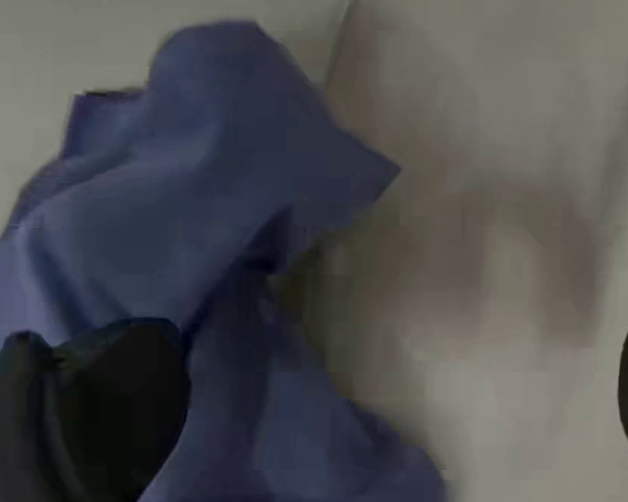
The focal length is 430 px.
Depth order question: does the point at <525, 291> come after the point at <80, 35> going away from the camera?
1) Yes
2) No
2

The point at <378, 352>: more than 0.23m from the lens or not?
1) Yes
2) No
2

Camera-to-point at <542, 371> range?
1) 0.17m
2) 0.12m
2

